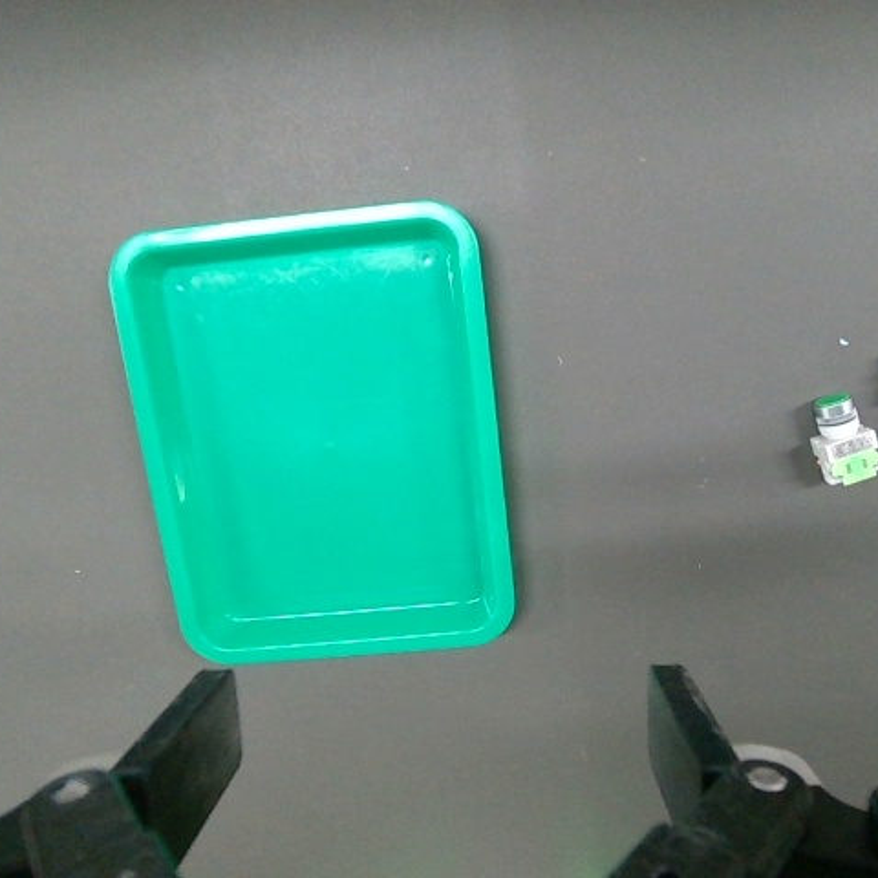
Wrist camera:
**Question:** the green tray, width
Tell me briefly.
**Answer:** roughly 26.5 cm

